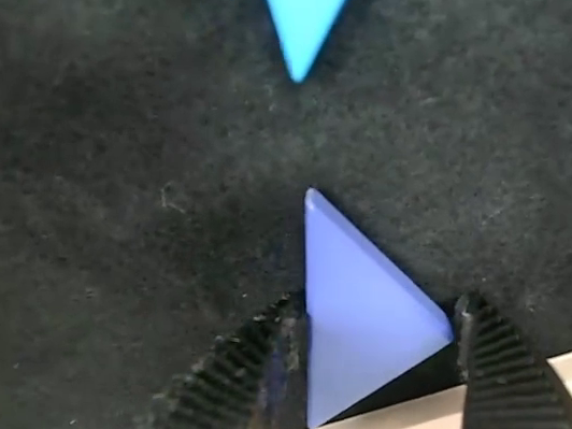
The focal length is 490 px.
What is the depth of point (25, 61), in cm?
9.0
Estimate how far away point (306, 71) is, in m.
0.091
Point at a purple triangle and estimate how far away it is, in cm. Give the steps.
Location: (355, 312)
Edge pixels: (306, 308), (438, 306)
Size in the image = √((438 − 306)² + (308 − 306)²) = 132 px
True size ≈ 3.0 cm
Distance from the camera = focal length × true size ÷ size in the image = 490 × 3.0 ÷ 132 = 11.1 cm
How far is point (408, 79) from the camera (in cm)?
9.2
